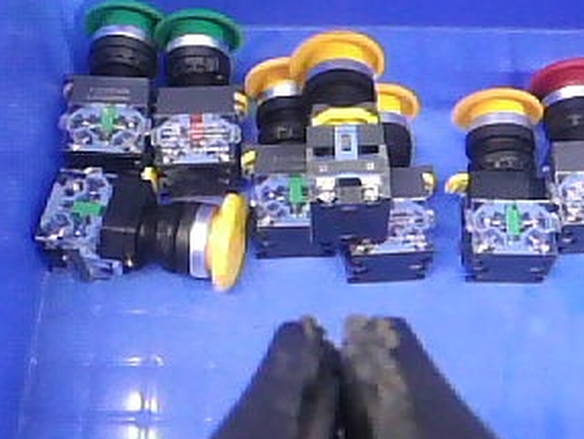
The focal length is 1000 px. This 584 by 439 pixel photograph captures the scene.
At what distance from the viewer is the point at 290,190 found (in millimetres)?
396

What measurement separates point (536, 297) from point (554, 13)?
13.9 centimetres

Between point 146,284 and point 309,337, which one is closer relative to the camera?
point 309,337

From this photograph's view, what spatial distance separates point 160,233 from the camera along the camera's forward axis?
39.0cm

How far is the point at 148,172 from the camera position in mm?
403

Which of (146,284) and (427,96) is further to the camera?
(427,96)

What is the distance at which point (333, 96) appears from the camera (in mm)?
380

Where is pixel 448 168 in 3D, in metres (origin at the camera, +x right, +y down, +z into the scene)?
(0.068, -0.022, 0.430)

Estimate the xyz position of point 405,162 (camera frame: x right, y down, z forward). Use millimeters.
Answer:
(47, -23, 409)

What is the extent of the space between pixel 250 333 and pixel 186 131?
0.280 ft

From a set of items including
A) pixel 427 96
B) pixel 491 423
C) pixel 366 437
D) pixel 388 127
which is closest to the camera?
pixel 366 437

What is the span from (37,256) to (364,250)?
127 millimetres

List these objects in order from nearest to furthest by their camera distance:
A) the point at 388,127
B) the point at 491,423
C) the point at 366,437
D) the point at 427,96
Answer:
the point at 366,437
the point at 491,423
the point at 388,127
the point at 427,96

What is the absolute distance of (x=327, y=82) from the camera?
0.383m

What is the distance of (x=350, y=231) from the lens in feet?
1.226

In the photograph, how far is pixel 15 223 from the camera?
1.214 ft

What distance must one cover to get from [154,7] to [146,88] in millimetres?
60

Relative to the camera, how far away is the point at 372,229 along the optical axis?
1.227 ft

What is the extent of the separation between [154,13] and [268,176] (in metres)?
0.095

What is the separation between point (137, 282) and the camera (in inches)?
16.03

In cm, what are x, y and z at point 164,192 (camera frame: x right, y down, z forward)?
(-5.2, -1.1, 41.4)

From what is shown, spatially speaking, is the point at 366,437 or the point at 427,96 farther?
the point at 427,96

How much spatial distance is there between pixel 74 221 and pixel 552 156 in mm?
191
